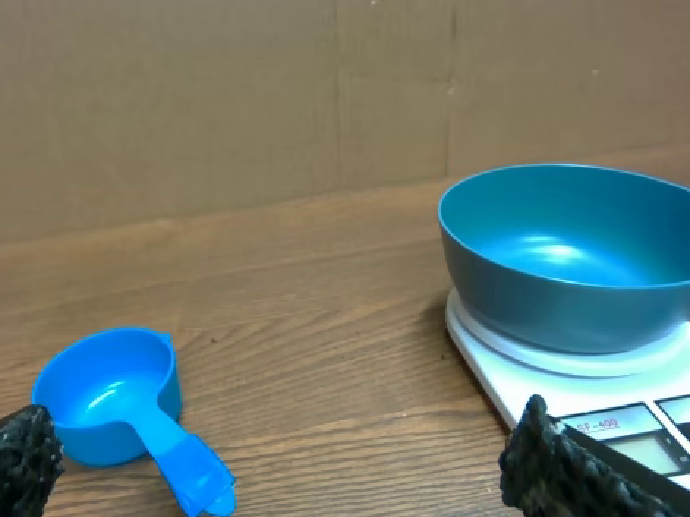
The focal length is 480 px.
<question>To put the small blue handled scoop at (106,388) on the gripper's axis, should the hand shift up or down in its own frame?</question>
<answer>down</answer>
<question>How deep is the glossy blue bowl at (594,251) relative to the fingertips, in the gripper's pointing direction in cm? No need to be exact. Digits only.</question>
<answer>25</answer>
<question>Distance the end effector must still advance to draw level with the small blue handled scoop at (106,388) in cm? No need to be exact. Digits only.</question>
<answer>19</answer>
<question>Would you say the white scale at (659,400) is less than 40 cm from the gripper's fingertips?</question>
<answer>yes</answer>
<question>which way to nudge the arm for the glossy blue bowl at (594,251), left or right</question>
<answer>right</answer>
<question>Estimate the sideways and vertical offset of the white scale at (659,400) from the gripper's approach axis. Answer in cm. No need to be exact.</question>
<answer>right by 21, then down by 11</answer>
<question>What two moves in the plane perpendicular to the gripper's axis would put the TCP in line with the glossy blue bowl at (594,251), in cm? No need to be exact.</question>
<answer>right by 23, then down by 7</answer>
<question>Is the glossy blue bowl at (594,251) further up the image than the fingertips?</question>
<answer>yes</answer>
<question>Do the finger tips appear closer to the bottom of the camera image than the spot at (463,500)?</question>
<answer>no</answer>
